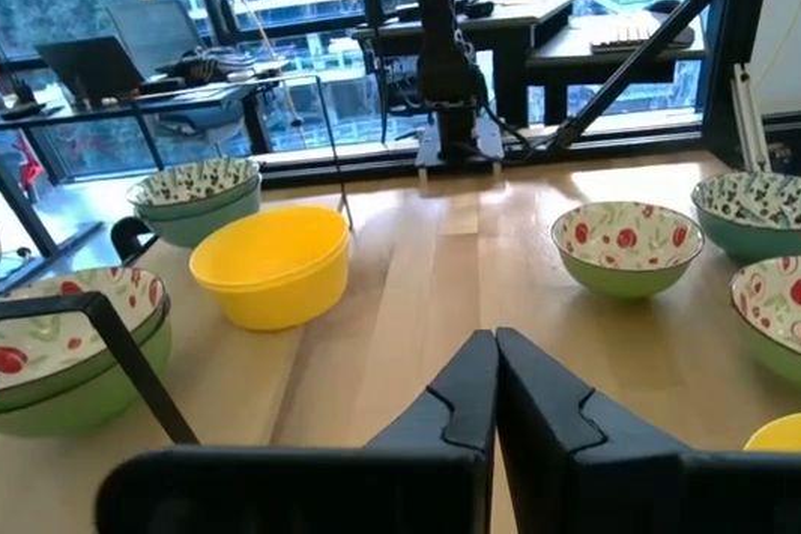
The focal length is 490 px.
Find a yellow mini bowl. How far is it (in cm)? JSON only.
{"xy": [268, 263], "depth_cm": 40.6}
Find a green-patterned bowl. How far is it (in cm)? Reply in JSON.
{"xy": [770, 212], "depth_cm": 46.4}
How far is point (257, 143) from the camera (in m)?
2.198
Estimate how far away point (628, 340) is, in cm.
37.0
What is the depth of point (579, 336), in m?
0.380
